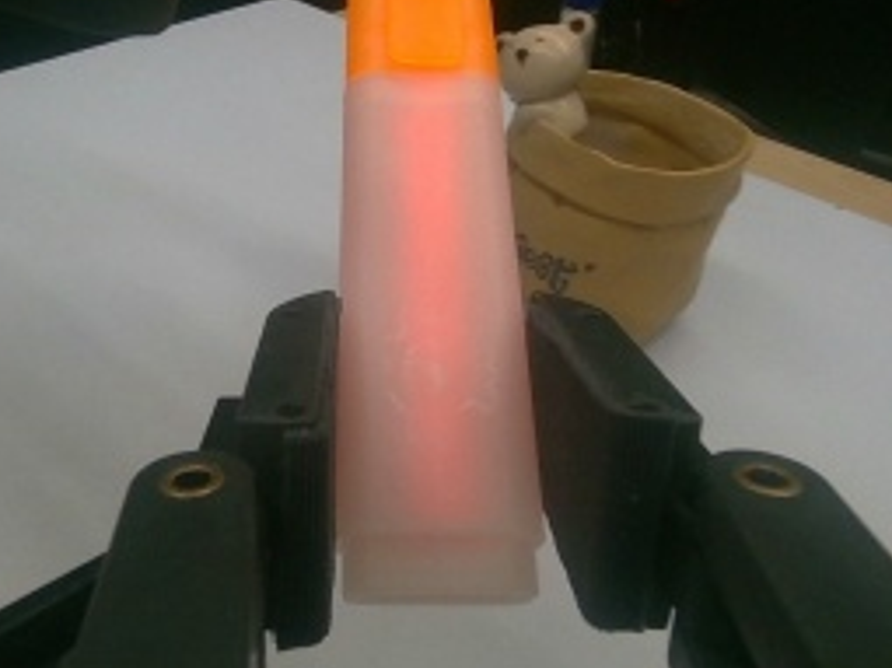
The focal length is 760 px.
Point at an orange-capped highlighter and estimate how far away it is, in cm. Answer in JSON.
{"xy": [435, 438], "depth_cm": 8.4}
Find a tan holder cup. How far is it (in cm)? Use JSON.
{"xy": [624, 187], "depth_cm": 22.8}
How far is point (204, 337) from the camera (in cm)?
27.1
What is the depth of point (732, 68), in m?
1.78
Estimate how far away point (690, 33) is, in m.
1.87
